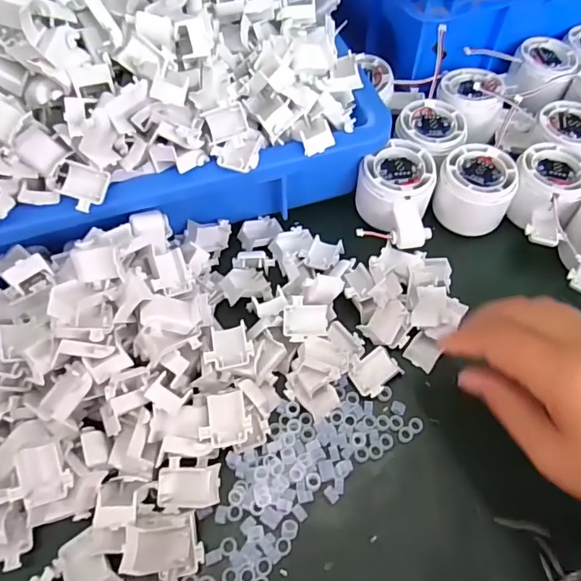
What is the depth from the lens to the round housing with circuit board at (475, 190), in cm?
38.7
